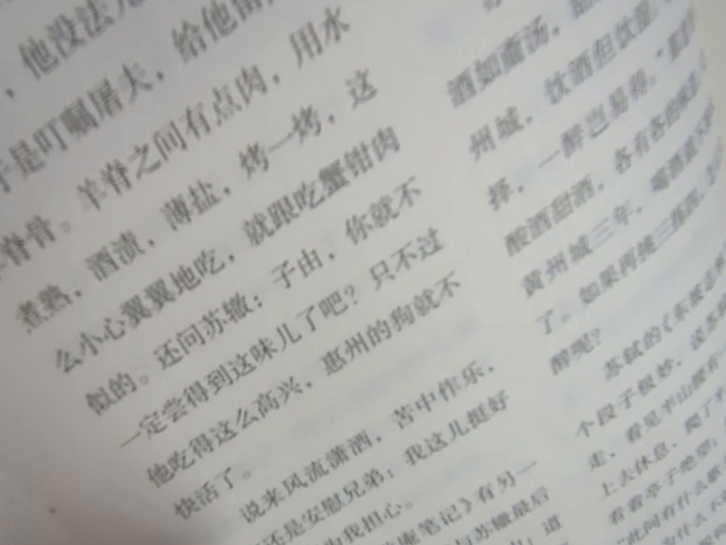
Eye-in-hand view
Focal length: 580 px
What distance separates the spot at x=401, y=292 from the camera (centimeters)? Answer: 9.9
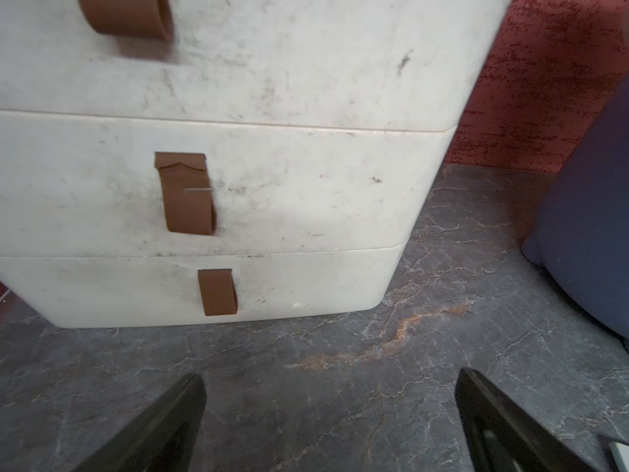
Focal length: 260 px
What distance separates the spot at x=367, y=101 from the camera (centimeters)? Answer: 11.1
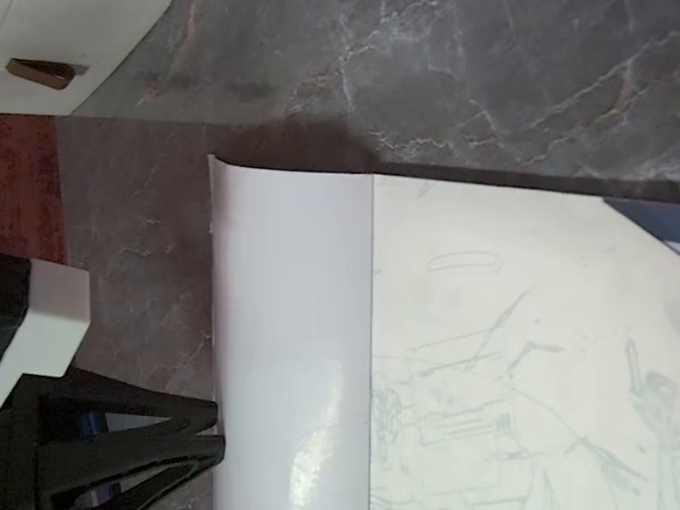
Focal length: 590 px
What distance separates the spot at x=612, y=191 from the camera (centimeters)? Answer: 16.5
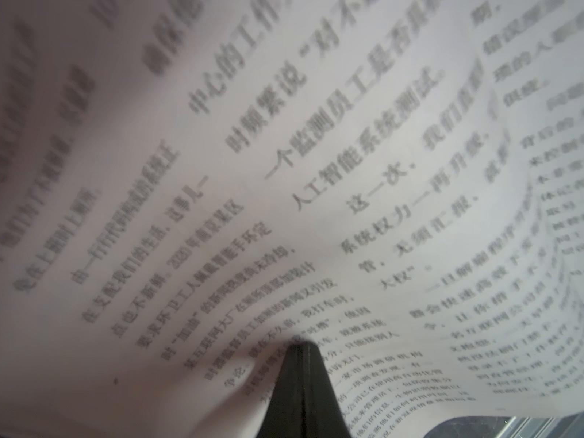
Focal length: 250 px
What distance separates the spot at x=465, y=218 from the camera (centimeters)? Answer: 6.6
